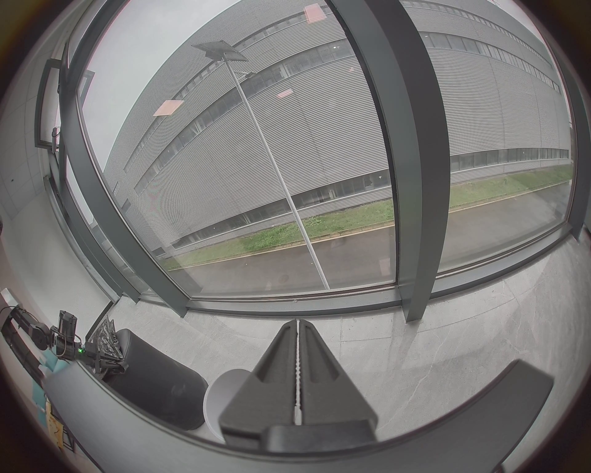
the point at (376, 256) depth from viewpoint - 0.545m
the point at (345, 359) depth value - 0.472m
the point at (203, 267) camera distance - 0.777m
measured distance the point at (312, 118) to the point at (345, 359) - 0.768m
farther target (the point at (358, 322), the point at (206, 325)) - The point at (206, 325)
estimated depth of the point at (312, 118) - 0.344m
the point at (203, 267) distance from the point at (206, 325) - 0.385m
